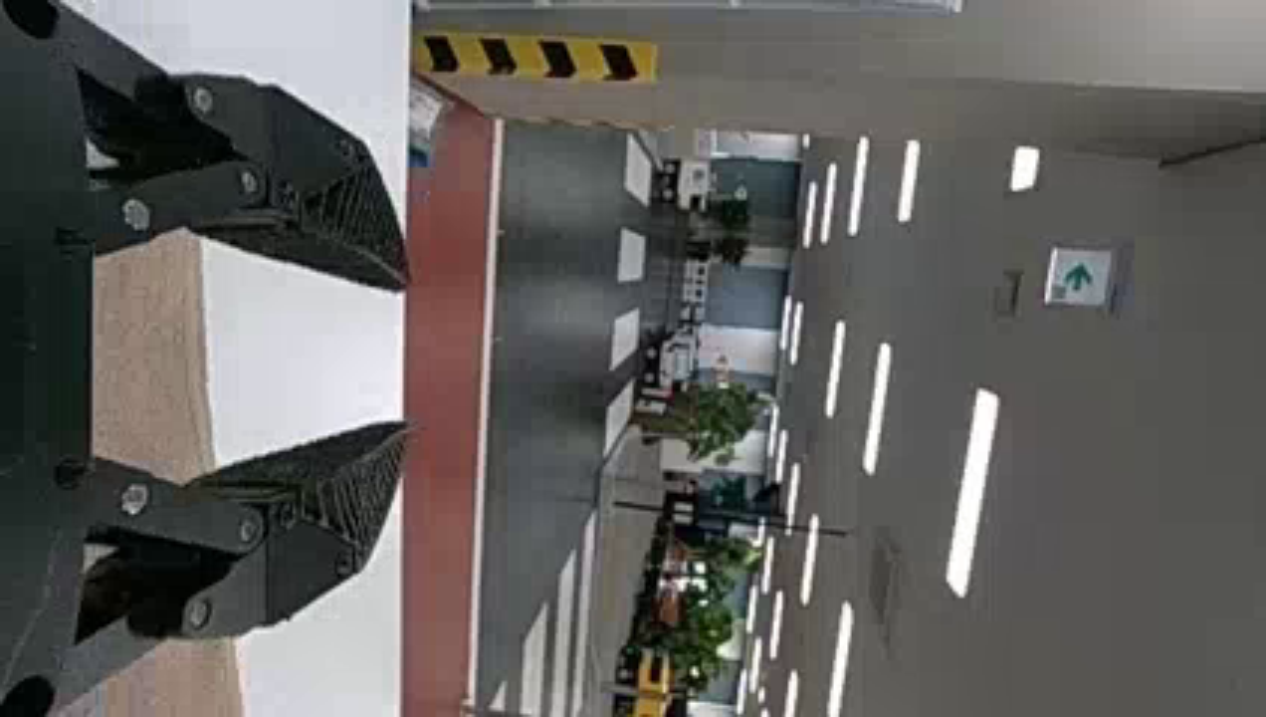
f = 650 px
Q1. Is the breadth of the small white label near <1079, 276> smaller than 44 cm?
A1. Yes

